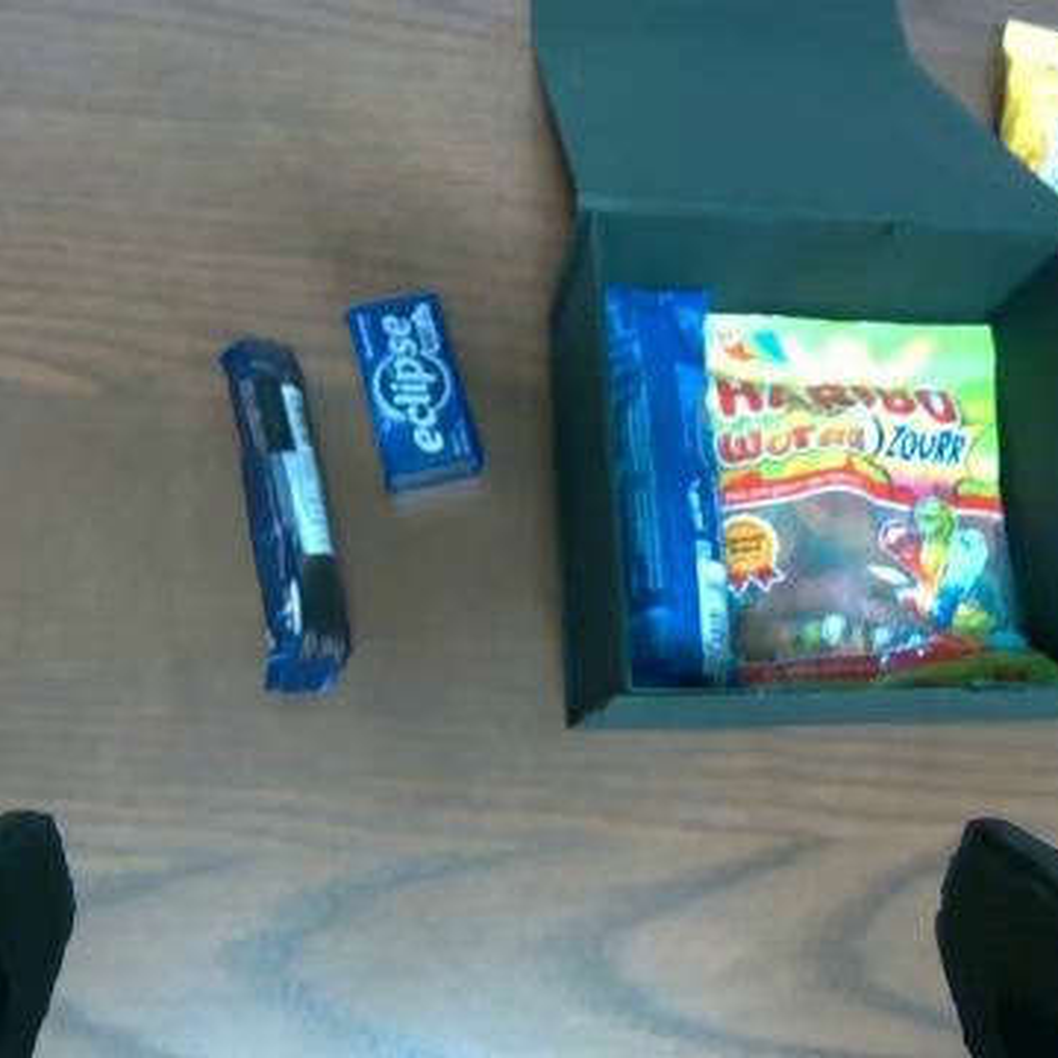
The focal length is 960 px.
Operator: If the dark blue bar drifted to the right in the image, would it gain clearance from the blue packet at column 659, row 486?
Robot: no
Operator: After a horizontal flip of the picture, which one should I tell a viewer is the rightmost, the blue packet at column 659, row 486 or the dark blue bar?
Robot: the dark blue bar
